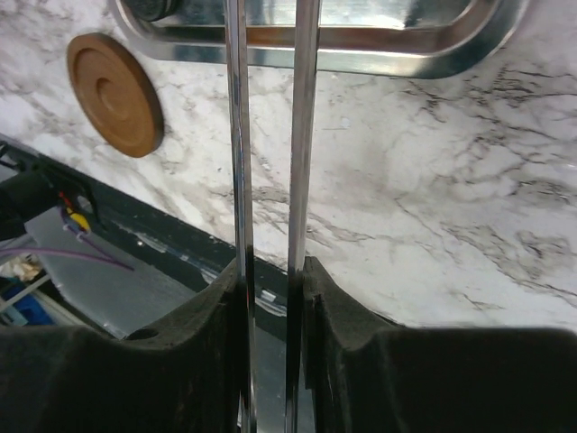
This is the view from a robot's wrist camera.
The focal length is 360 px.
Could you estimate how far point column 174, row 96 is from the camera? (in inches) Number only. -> 11.2
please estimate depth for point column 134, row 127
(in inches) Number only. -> 12.7
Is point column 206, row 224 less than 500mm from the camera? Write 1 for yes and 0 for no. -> 1
